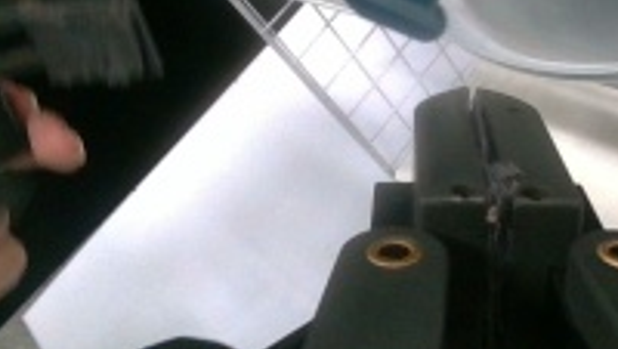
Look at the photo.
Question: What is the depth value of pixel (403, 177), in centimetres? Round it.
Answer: 42

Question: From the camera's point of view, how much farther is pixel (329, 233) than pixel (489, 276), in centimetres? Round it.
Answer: 36

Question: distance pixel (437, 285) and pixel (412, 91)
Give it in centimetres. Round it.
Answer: 42

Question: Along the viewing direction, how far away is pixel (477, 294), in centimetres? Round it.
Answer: 8

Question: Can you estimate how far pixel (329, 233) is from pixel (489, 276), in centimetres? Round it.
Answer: 36

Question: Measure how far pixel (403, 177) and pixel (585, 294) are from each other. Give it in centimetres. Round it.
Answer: 35

